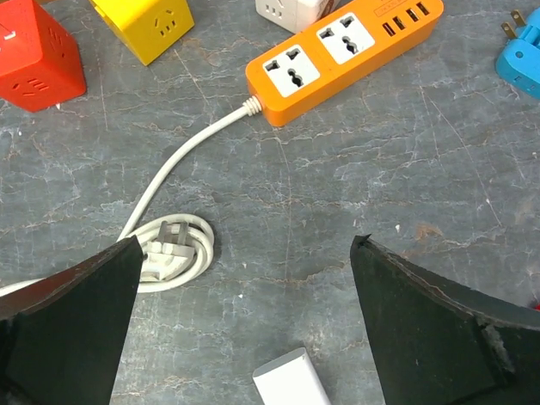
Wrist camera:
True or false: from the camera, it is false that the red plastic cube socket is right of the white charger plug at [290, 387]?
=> True.
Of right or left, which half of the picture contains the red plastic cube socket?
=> Left.
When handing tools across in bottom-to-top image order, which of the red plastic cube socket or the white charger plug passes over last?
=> The red plastic cube socket.
